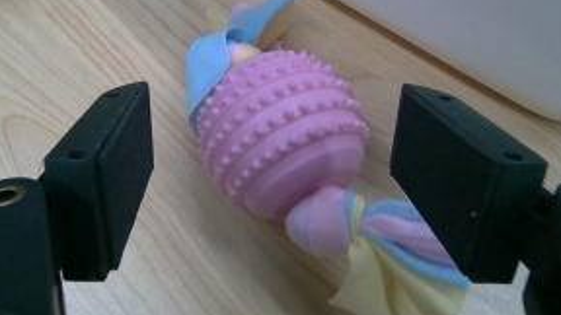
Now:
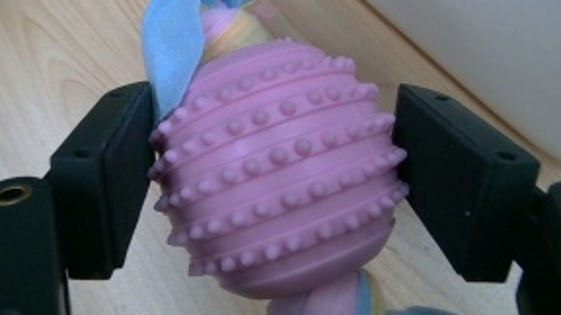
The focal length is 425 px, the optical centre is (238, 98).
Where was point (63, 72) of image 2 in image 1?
[4, 108]
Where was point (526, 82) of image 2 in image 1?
[509, 40]
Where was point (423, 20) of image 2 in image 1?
out of view
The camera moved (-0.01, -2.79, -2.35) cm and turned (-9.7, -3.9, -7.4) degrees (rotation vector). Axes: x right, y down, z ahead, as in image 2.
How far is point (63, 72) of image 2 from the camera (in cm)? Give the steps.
Match in image 1: (4, 108)
Lens distortion: small
Without the rotation = (4, 108) rotated by (9.7, 3.9, 7.4) degrees = (42, 9)
Parallax in y = 9 - 72 = -63 px
Pixels from centre = 9 - 98 = -89 px
Depth = (focal length × move down - pixels from centre × move ahead) / parallax = (425 × (-2.79) - (-89) × (-2.35)) / (-63) = (-1185.75 - 209.15) / (-63) = -1394.9 / (-63) = 22.1 cm
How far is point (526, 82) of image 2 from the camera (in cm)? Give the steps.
Match in image 1: (509, 40)
Lens distortion: small
Without the rotation = (509, 40) rotated by (9.7, 3.9, 7.4) degrees = (572, 1)
Parallax in y = 1 - 82 = -81 px
Pixels from centre = 1 - 98 = -97 px
Depth = (focal length × move down - pixels from centre × move ahead) / parallax = (425 × (-2.79) - (-97) × (-2.35)) / (-81) = (-1185.75 - 227.95) / (-81) = -1413.7 / (-81) = 17.5 cm
